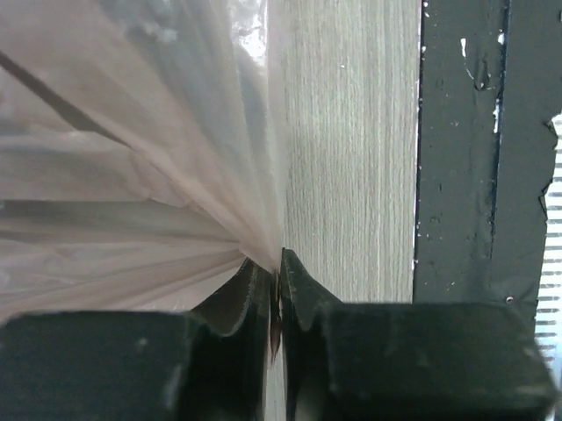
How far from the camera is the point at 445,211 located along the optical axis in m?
0.28

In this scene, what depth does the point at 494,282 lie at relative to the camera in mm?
284

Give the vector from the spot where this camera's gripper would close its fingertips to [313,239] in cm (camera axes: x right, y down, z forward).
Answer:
(3.0, 0.5, 13.6)

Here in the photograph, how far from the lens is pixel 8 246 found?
27.0 centimetres

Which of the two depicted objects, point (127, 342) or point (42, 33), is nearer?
point (127, 342)

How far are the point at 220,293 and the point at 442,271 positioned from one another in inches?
9.65

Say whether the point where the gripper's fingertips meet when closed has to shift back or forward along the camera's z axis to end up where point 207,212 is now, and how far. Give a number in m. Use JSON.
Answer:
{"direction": "forward", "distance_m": 0.120}

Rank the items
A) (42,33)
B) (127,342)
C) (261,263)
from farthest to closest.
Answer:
(42,33) → (261,263) → (127,342)

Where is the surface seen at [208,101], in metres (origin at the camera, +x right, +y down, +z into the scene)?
(-0.056, -0.085, 0.263)

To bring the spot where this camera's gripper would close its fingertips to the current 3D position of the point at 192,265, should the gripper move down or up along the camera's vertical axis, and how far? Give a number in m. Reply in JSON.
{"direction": "down", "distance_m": 0.024}

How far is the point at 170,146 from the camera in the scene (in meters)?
0.27

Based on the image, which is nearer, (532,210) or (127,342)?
(127,342)

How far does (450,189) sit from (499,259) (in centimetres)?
7.2

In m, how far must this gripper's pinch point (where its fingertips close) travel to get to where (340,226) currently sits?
0.14

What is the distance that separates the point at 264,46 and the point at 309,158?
9.1 centimetres

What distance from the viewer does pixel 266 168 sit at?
274mm

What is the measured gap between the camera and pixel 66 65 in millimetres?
256

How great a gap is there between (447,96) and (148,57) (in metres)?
0.23

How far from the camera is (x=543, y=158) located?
0.26m

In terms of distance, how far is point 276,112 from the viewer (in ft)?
0.88

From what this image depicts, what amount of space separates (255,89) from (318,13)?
0.07 metres

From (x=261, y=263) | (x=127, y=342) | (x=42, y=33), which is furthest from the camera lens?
(x=42, y=33)

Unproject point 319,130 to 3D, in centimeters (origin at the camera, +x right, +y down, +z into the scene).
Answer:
(2.9, -6.4, 27.0)

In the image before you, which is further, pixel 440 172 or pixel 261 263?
pixel 440 172

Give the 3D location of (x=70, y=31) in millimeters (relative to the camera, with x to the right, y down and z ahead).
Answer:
(-157, -135, 254)

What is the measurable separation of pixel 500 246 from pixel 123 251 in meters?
0.30

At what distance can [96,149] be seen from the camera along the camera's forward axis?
0.26m
